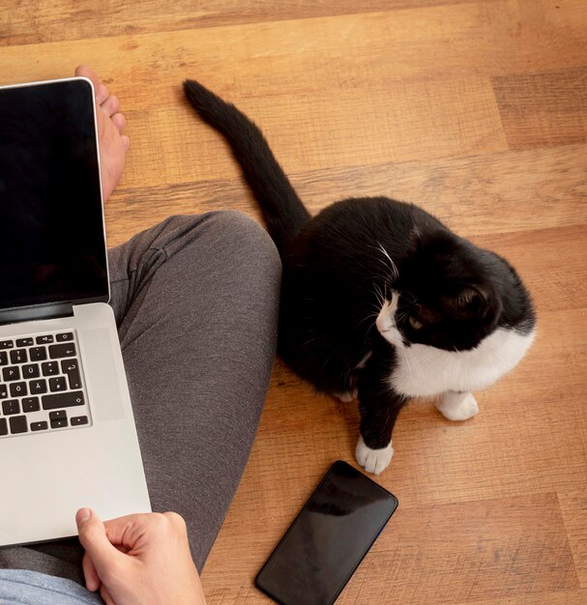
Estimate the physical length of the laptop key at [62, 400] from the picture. 1.6 inches
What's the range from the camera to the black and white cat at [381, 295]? 48.7 inches
